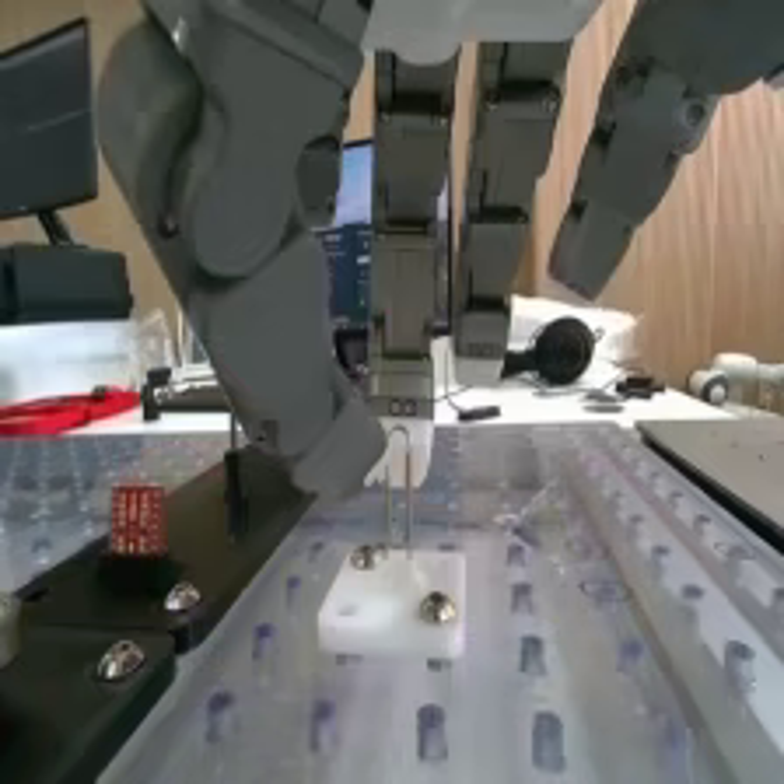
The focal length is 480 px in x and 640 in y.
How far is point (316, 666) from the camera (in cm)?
12.2
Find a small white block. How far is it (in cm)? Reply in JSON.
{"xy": [372, 610], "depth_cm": 13.0}
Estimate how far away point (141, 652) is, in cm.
11.7
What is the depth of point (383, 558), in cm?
15.4
